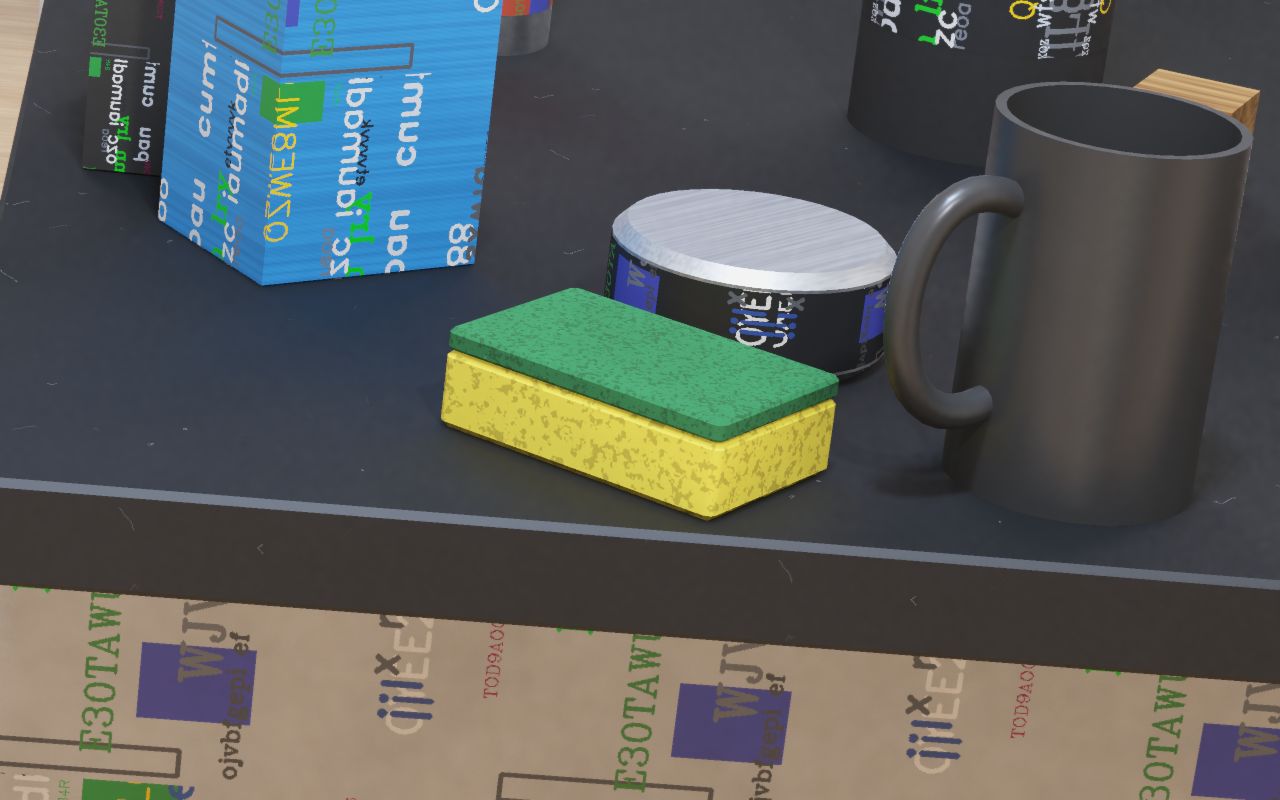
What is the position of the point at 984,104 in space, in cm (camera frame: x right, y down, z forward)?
(11.9, -10.2, 145.8)

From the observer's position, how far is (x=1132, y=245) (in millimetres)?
1123

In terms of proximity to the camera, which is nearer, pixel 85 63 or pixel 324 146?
pixel 324 146

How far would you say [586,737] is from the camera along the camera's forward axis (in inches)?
74.64

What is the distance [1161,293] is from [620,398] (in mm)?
147

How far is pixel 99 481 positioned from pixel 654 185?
349 millimetres

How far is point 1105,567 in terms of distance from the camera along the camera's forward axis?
1.12 m

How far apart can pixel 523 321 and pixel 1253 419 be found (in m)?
0.23

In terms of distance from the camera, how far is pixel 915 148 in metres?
1.47

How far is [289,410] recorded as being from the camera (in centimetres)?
116.1

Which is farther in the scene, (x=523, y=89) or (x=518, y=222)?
(x=523, y=89)

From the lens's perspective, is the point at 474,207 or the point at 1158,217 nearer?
the point at 1158,217

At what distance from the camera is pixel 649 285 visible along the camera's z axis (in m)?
1.22

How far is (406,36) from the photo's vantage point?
49.37 inches

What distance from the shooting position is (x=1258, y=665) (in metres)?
1.13

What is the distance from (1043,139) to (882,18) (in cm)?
35.4

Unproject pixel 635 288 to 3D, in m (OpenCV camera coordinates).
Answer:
(-0.001, -0.032, 1.229)
